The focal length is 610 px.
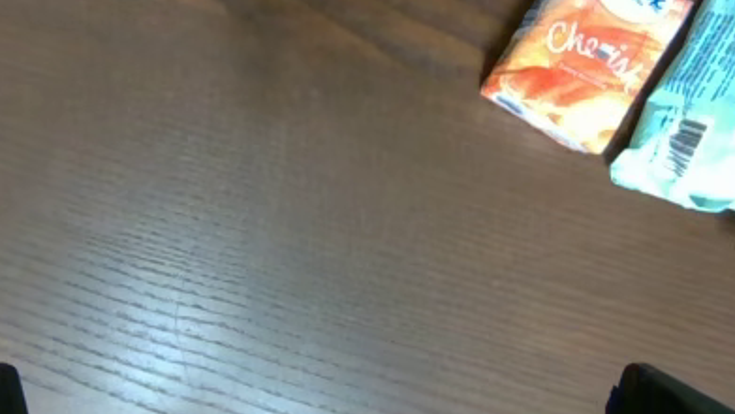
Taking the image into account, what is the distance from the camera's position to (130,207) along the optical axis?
26.0cm

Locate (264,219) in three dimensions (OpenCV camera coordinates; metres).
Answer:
(-0.046, 0.005, 0.269)

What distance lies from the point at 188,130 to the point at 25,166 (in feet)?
0.24

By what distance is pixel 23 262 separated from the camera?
0.839 ft

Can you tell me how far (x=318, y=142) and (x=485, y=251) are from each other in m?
0.09

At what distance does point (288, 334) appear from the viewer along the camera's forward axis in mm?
277

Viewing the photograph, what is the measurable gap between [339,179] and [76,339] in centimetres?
13.8

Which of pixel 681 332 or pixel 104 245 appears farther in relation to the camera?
pixel 681 332

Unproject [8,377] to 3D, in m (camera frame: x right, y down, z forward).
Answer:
(-0.056, 0.027, 0.091)

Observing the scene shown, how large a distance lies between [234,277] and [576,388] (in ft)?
0.56

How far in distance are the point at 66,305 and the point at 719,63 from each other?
0.30 m

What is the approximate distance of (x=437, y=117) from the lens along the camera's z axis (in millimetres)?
274

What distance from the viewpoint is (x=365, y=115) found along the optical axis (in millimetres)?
269

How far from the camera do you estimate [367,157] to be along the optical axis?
27.2cm

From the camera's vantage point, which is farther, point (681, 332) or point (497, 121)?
point (681, 332)

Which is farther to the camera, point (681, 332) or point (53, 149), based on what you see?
point (681, 332)

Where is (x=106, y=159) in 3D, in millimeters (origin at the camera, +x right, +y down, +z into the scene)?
(-114, -21, 255)

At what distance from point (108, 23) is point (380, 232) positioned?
5.87 inches

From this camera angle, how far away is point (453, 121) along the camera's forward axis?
275 mm

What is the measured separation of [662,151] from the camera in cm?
26.7

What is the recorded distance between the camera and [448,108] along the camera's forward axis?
274 mm
